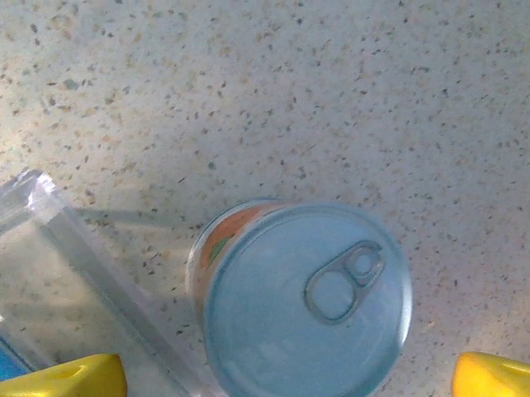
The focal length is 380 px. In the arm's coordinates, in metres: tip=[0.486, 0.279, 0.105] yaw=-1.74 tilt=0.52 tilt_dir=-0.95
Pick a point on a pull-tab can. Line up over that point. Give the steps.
Pull-tab can: pixel (305, 305)
Where the gripper would land: (253, 333)
Error right in the image ≈ 0.018 m
Error up in the image ≈ 0.007 m
Image right, in the arm's axes = (cos(yaw), sin(yaw)) = (cos(-1.74), sin(-1.74)) = (-0.168, -0.986)
Image up, in the arm's axes = (-sin(yaw), cos(yaw)) = (0.986, -0.168)
Move = error right × image right + error up × image up = 0.018 × (-0.168, -0.986) + 0.007 × (0.986, -0.168) = (0.004, -0.019) m
New position = tip + move = (0.486, 0.279) + (0.004, -0.019) = (0.490, 0.260) m
Length of the move = √(0.004² + (-0.019)²) = 0.019 m
Lined up to begin with (within 0.02 m)? 0.019 < 0.02, so yes
